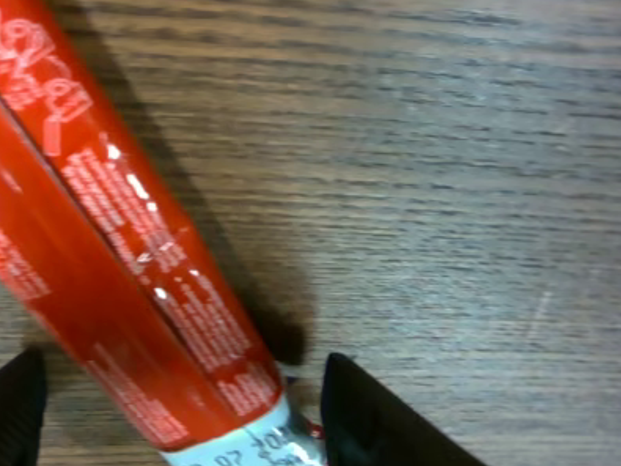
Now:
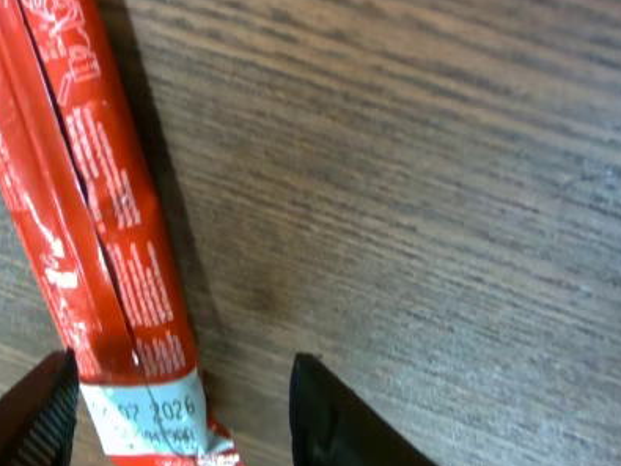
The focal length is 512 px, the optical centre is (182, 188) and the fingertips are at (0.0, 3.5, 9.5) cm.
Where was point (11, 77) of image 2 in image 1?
out of view
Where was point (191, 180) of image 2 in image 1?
[213, 204]
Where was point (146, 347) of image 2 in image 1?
[231, 386]
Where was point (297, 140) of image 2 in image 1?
[319, 130]
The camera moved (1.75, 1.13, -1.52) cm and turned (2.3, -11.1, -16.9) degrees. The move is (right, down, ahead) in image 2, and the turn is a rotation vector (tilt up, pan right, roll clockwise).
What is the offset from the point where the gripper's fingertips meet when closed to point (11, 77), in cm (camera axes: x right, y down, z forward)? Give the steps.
Match in image 1: out of view, so can't triangulate
Depth by eye ≈ 8.3 cm
Right of the camera = (x - centre x) * depth / focal length = (11 - 182) * 8.3 / 512 = -2.8 cm
Down from the camera = (y - centre y) * depth / focal length = (77 - 188) * 8.3 / 512 = -1.8 cm
Offset = (right, down, depth) - fingertips = (-2.8, -1.8, 8.3) - (0.0, 3.5, 9.5) = (-2.8, -5.3, -1.2) cm
If I closed now, would that point be between the fingertips? no
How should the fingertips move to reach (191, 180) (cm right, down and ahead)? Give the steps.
Match in image 1: (213, 204)
Lens distortion: small
Corrected for the turn = (213, 204) rotated by (-2.3, 11.1, 16.9) degrees = (304, 249)
Shift in x = 304 - 191 = 113 px
Pixels from centre = 304 - 182 = 122 px
Depth = (focal length * move right - pixels from centre * move ahead) / shift = (512 * 1.75 - 122 * (-1.52)) / 113 = (896 - (-185.44)) / 113 = 1081.44 / 113 = 9.6 cm
Right of the camera = (x - centre x) * depth / focal length = (191 - 182) * 9.6 / 512 = 0.2 cm
Down from the camera = (y - centre y) * depth / focal length = (180 - 188) * 9.6 / 512 = -0.1 cm
Offset = (right, down, depth) - fingertips = (0.2, -0.1, 9.6) - (0.0, 3.5, 9.5) = (0.2, -3.6, 0.1) cm
If I closed now, would that point be between the fingertips? no
